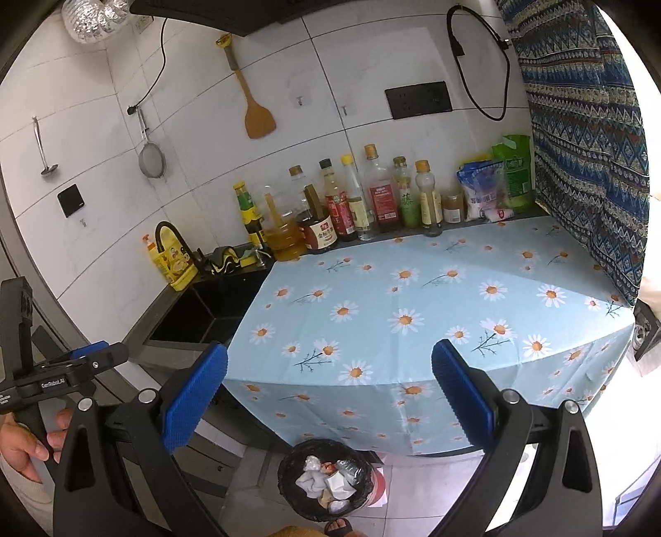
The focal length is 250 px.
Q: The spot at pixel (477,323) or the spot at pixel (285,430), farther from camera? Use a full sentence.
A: From the camera's viewpoint, the farther of the spot at pixel (477,323) and the spot at pixel (285,430) is the spot at pixel (285,430).
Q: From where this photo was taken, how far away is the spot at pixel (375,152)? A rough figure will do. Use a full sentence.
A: The picture puts the spot at pixel (375,152) at a depth of 61 centimetres.
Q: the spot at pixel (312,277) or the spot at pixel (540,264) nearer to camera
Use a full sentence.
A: Weighing the spot at pixel (312,277) against the spot at pixel (540,264) for camera distance, the nearer is the spot at pixel (540,264).
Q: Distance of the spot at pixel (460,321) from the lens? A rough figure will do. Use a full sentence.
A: The distance from the camera to the spot at pixel (460,321) is 39 centimetres.
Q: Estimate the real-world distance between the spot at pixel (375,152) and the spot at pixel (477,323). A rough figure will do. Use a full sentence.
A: The distance from the spot at pixel (375,152) to the spot at pixel (477,323) is 48 centimetres.
